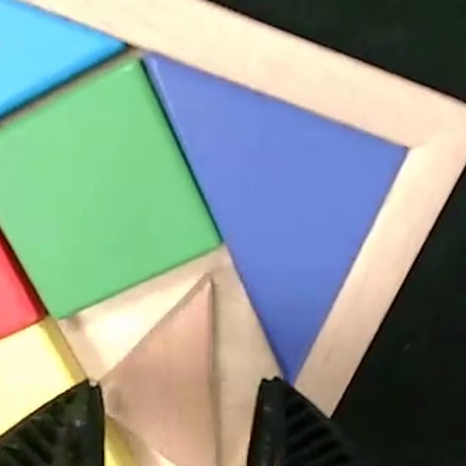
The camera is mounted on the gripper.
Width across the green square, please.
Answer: About 1.4 inches
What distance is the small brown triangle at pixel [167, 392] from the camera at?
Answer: About 5.0 inches
